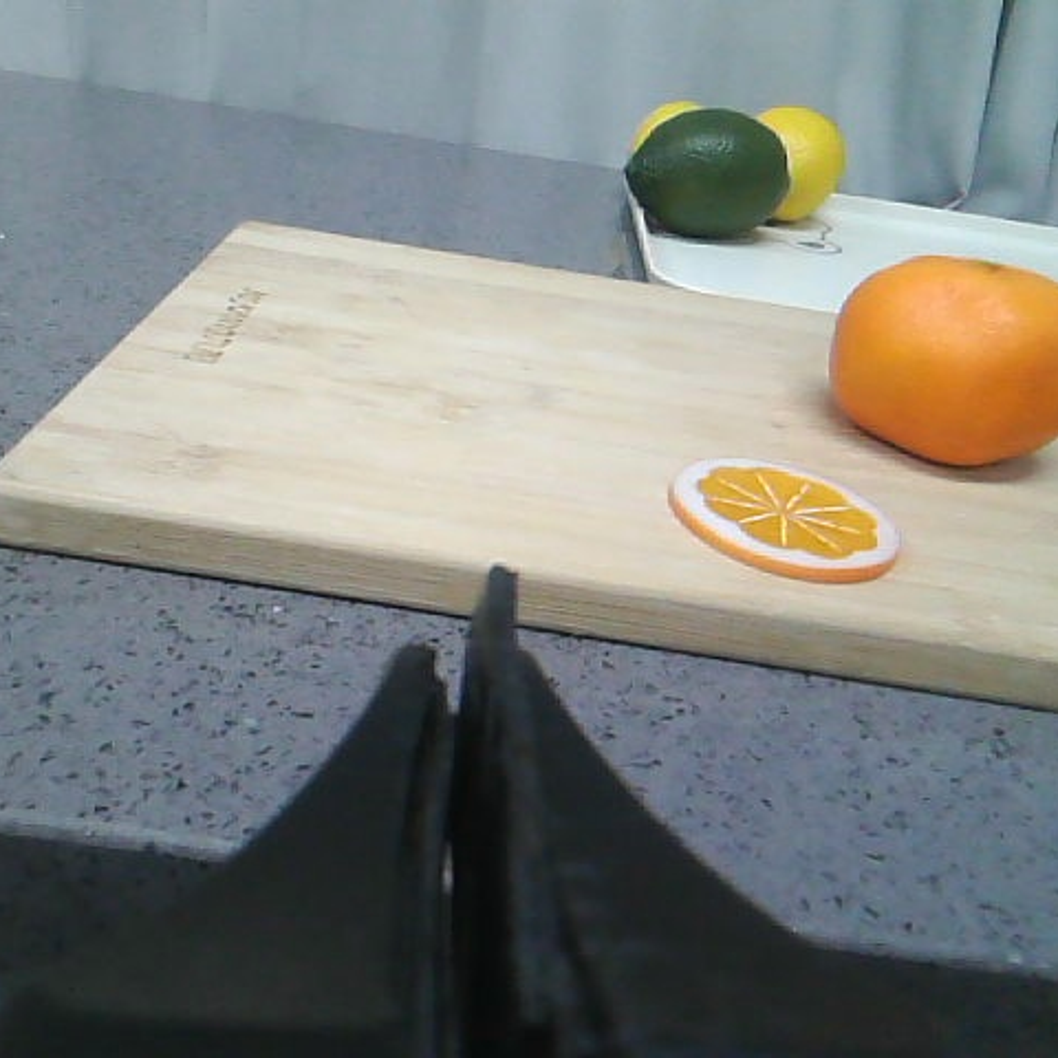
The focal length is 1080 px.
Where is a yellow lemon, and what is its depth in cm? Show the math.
Location: (803, 155)
Opposite edges: (797, 107), (815, 209)
Size in pixels = √((815 − 797)² + (209 − 107)²) = 104 px
Actual size ≈ 5.9 cm
Depth = focal length × actual size ÷ size in pixels = 1080 × 5.9 ÷ 104 = 61.3 cm
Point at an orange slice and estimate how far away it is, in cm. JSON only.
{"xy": [785, 516], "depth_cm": 27.9}
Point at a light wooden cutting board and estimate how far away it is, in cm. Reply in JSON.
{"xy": [428, 430], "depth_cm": 30.3}
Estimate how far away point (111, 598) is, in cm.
24.2
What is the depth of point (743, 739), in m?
0.23
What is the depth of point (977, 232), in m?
0.69
